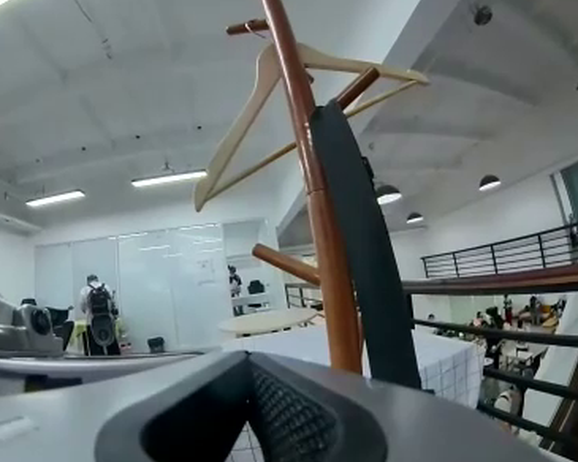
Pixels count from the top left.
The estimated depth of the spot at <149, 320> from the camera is 379 centimetres.
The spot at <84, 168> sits 342 centimetres from the camera.
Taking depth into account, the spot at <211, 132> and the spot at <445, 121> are 431 centimetres apart.
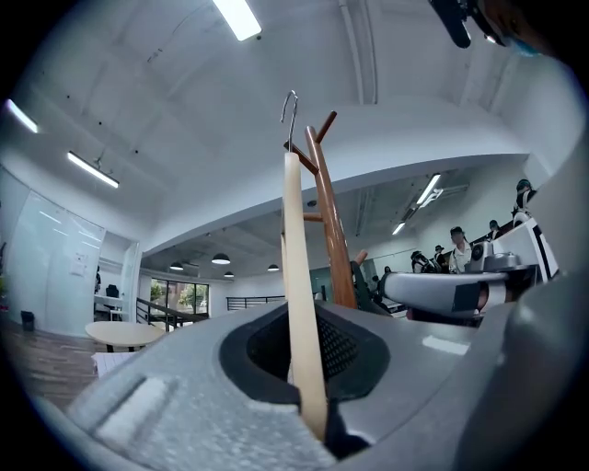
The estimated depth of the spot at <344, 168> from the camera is 120 centimetres.
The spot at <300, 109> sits 158 centimetres from the camera.
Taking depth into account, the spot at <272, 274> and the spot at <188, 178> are 527 centimetres apart.
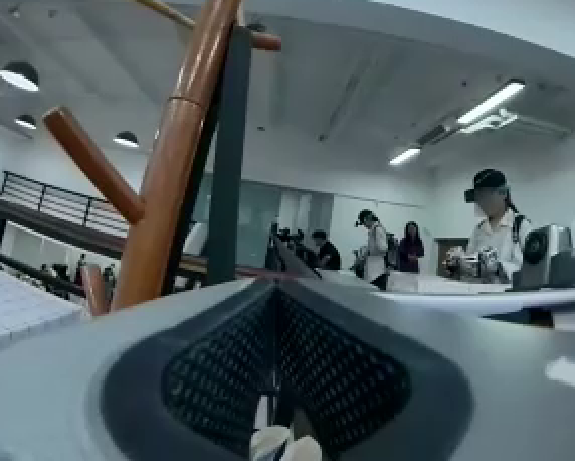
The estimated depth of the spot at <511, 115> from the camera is 299 centimetres.
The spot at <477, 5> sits 105 centimetres from the camera.
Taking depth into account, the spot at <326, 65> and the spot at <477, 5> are 283 centimetres apart.
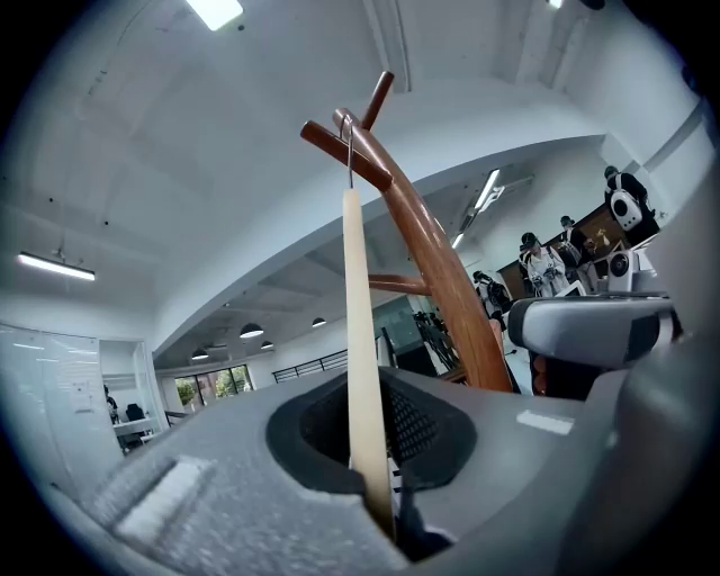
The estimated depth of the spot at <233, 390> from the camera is 481 centimetres.
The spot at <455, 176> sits 101 centimetres from the camera.
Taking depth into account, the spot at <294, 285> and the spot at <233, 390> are 486 centimetres apart.
